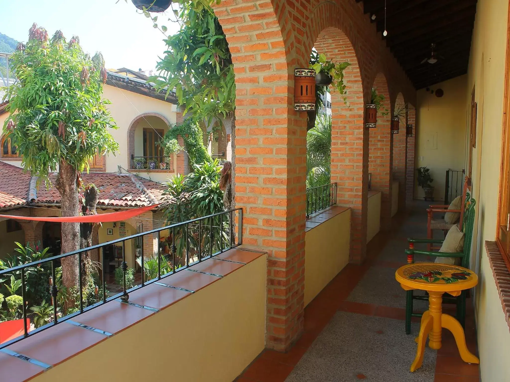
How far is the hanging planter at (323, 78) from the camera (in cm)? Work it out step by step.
Endpoints: (315, 78), (332, 78)
Actual size ≈ 15.0 cm
Size in pixels = 332 − 315 = 17 px
Focal length ≈ 420 px
Distance = focal length × actual size ÷ size in pixels = 420 × 15.0 ÷ 17 = 370.6 cm
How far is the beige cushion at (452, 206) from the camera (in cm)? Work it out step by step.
Endpoints: (458, 196), (453, 224)
Actual size ≈ 36.8 cm
Size in pixels = √((458 − 453)² + (224 − 196)²) = 28 px
Distance = focal length × actual size ÷ size in pixels = 420 × 36.8 ÷ 28 = 552.0 cm
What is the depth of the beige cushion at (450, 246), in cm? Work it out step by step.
Endpoints: (456, 224), (446, 263)
Actual size ≈ 32.9 cm
Size in pixels = √((456 − 446)² + (263 − 224)²) = 40 px
Distance = focal length × actual size ÷ size in pixels = 420 × 32.9 ÷ 40 = 345.4 cm
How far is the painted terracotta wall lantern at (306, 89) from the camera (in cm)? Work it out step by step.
Endpoints: (304, 68), (304, 111)
Actual size ≈ 30.8 cm
Size in pixels = 111 − 68 = 43 px
Distance = focal length × actual size ÷ size in pixels = 420 × 30.8 ÷ 43 = 300.8 cm
